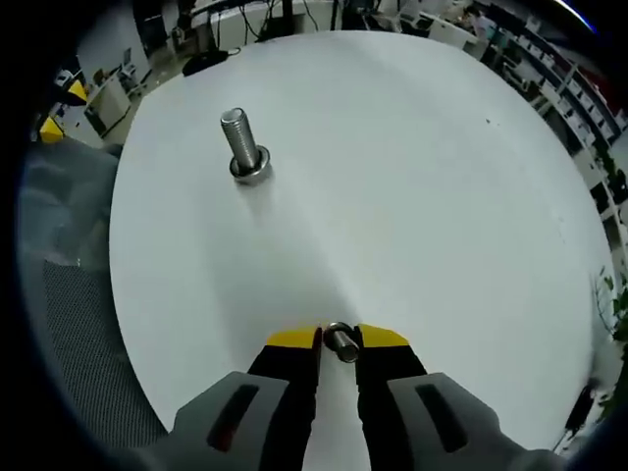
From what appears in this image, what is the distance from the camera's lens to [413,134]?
0.206 meters

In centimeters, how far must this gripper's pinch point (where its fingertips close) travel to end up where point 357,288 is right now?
2.5

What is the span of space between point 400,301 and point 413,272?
2.5cm

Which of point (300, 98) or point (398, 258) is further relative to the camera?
point (300, 98)

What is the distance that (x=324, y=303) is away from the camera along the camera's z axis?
140 mm

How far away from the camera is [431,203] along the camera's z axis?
0.570 feet

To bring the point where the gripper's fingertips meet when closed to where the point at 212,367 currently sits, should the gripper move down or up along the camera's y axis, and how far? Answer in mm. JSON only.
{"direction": "down", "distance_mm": 45}

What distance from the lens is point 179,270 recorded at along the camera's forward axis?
13.9 centimetres

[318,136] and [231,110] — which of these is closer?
[231,110]

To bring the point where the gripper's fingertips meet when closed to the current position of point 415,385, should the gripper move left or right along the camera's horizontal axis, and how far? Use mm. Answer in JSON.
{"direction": "right", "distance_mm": 18}

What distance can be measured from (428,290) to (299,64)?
1.249ft

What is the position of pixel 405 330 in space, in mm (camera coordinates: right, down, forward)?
(56, 70, 135)

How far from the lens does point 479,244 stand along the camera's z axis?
0.533 ft

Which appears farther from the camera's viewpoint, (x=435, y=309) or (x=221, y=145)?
(x=221, y=145)

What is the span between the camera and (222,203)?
16.3 cm

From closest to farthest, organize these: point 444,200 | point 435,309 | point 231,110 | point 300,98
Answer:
point 231,110, point 435,309, point 444,200, point 300,98

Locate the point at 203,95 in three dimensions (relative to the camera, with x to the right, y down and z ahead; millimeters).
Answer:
(-204, -225, 232)

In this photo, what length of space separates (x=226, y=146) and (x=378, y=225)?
17.4 cm

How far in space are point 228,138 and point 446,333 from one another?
22.5 centimetres

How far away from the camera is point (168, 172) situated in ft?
0.573

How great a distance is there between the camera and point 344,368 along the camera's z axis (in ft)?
0.405

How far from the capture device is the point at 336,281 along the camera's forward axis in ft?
0.478

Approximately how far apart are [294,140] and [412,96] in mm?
200

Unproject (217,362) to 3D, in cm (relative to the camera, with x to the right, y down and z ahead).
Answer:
(-8.4, 9.5, 11.7)

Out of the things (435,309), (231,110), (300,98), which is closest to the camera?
(231,110)

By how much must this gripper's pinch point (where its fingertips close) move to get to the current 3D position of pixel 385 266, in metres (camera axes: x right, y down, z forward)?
(0.030, -0.032, 0.024)

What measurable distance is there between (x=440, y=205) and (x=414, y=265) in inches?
2.62
